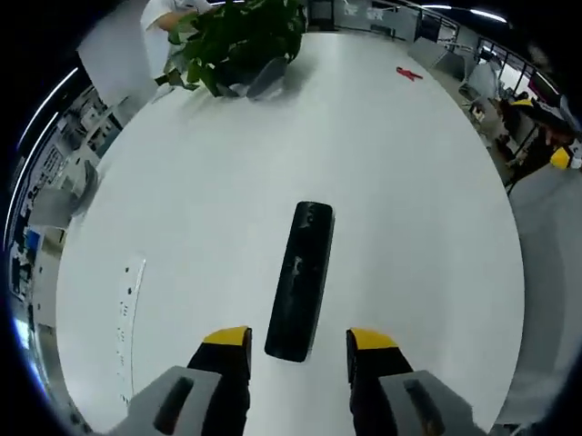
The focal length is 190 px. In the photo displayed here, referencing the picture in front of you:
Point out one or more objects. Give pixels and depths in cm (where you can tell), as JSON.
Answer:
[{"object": "black remote control", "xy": [301, 280], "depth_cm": 16.9}, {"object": "white table", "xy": [392, 209], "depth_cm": 20.3}, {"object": "clear ruler", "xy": [129, 318]}]

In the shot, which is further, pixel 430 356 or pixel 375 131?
pixel 375 131

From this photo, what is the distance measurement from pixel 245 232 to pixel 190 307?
10.7 centimetres

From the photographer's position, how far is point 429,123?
271 mm

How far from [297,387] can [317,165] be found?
253 mm

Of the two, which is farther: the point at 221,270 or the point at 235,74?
the point at 235,74

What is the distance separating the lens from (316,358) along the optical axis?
15.1 centimetres

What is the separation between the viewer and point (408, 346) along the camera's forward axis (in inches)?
5.70

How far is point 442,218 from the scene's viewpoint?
194 millimetres

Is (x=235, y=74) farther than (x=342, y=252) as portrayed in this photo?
Yes

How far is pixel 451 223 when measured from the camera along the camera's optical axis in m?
0.190

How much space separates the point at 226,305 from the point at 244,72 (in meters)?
0.430

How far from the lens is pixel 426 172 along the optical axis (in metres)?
0.223

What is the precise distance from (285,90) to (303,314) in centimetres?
41.9

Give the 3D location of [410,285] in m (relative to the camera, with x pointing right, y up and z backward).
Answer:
(0.112, -0.054, -0.169)

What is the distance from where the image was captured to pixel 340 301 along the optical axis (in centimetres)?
17.1

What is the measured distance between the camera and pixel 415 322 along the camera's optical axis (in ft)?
0.505

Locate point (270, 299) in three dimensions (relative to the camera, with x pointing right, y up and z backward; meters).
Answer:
(-0.030, -0.064, -0.176)
